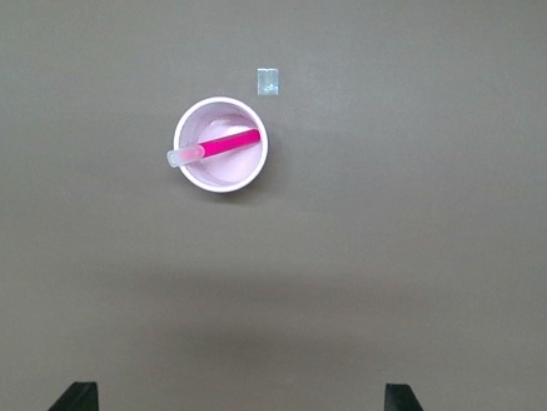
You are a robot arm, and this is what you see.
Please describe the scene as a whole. A plain grey-brown surface is seen from above, holding a round, pale cup with a pink, pen-like object resting across it. A small, shiny, light blue rectangular piece lies close to the cup. Two dark gripper tips are visible at the bottom edge, and the rest of the surface is largely empty.
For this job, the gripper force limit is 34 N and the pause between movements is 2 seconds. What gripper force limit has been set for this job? The gripper force limit is 34 N.
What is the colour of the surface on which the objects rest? Greyish brown
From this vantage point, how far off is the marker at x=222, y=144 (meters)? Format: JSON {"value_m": 0.499}
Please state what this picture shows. The picture shows a round, pale cup with a bright pink, pen-like object lying across it, beside a small, shiny, light blue piece on a plain surface.
